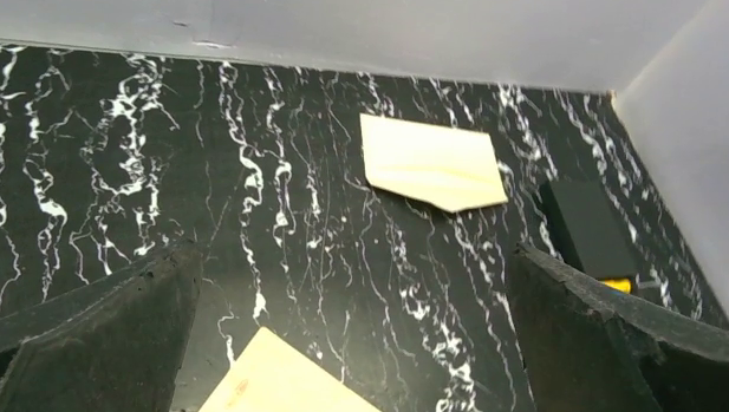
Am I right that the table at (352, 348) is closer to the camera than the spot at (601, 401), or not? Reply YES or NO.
NO
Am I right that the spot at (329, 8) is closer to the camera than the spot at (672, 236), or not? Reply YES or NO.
YES
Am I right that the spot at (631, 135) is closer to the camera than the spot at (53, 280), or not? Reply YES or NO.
NO
